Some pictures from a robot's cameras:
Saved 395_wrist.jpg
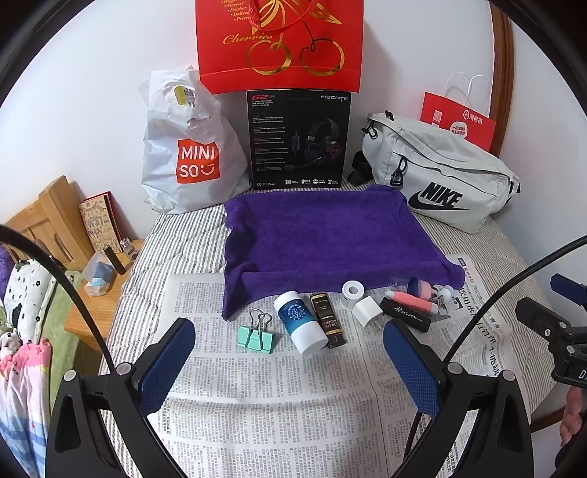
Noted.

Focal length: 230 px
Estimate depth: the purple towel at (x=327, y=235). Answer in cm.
39
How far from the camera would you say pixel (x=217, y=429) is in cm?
18
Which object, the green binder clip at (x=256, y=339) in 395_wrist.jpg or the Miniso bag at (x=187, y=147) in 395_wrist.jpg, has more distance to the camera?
Miniso bag
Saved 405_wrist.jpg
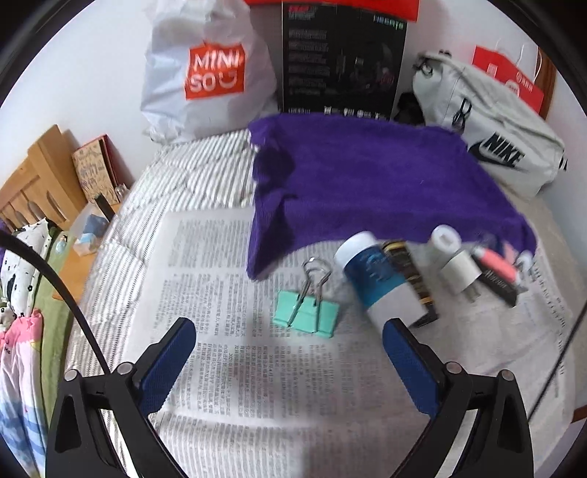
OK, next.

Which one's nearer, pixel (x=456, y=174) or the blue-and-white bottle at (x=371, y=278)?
blue-and-white bottle at (x=371, y=278)
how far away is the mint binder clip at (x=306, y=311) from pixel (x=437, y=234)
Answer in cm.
13
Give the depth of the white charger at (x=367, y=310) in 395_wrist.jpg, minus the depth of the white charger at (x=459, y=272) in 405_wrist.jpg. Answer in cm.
11
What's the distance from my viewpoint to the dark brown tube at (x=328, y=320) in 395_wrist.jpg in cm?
27
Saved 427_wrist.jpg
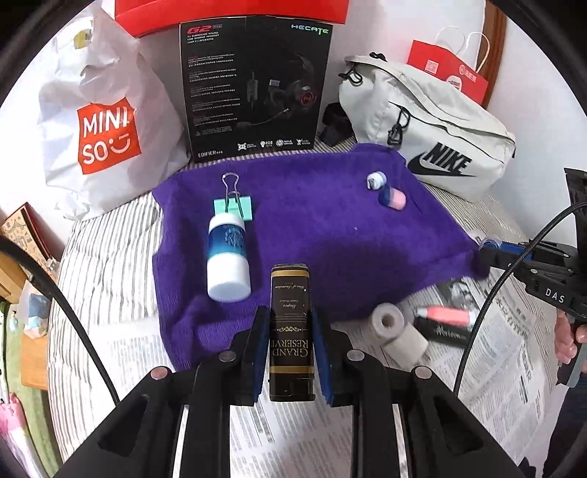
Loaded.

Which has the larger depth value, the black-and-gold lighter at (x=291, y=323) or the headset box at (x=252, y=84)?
headset box
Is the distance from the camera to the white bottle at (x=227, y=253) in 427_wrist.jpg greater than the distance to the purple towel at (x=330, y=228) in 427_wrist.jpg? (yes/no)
no
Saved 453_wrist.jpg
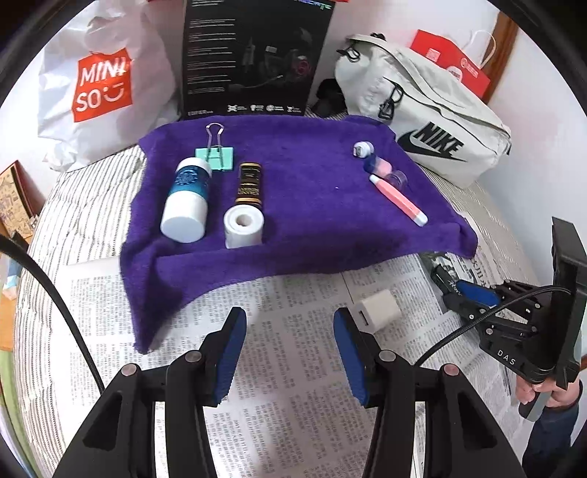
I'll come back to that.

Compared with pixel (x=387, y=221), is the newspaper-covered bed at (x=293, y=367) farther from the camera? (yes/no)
no
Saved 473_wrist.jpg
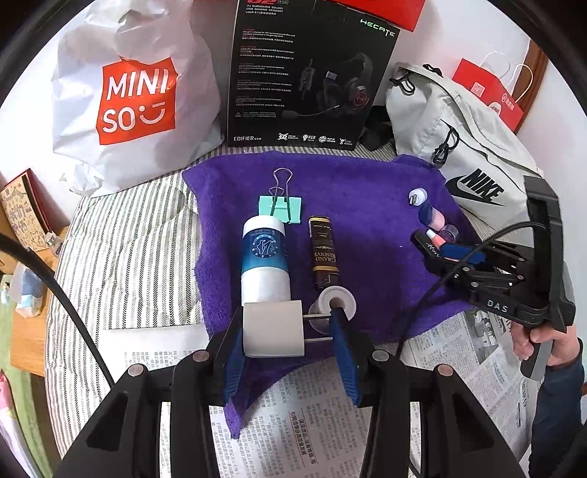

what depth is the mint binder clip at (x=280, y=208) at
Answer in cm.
22
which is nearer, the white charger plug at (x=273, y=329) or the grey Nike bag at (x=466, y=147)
white charger plug
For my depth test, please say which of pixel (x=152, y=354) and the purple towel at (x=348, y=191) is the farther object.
purple towel at (x=348, y=191)
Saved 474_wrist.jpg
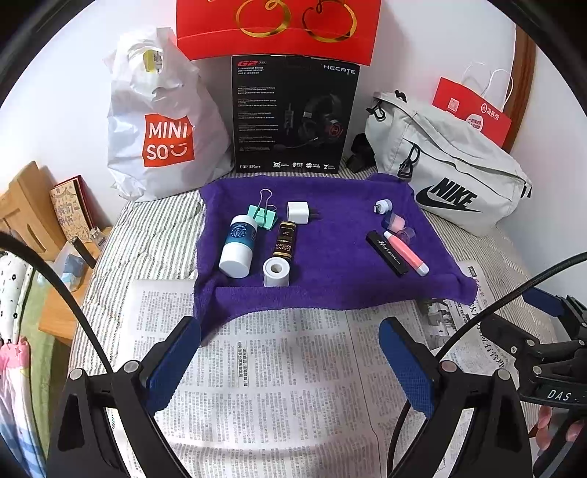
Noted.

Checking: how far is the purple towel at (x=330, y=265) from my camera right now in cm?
29
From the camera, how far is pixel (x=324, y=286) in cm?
23
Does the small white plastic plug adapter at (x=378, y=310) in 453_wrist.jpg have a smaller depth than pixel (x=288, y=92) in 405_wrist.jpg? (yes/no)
yes
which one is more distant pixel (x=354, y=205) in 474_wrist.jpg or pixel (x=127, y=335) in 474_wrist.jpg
pixel (x=354, y=205) in 474_wrist.jpg
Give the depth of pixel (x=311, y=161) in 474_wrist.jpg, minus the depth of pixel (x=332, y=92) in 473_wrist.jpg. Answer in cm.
17
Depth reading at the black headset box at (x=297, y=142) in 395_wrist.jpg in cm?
43
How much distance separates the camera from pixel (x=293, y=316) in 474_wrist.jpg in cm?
24
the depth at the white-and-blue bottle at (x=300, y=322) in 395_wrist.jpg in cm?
25
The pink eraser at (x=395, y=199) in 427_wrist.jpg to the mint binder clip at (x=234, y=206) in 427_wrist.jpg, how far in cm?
20
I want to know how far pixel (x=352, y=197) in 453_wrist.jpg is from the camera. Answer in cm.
24
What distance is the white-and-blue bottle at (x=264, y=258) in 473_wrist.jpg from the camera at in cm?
16
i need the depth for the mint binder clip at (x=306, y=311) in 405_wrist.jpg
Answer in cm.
15
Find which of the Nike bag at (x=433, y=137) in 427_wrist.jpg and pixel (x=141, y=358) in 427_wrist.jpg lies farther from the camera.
Nike bag at (x=433, y=137) in 427_wrist.jpg
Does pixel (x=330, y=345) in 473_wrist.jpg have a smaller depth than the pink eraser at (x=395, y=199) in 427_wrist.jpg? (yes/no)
yes
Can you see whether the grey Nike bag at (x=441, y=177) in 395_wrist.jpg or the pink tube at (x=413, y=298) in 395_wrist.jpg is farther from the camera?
grey Nike bag
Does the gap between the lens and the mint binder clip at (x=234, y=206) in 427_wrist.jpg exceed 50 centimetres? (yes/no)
no
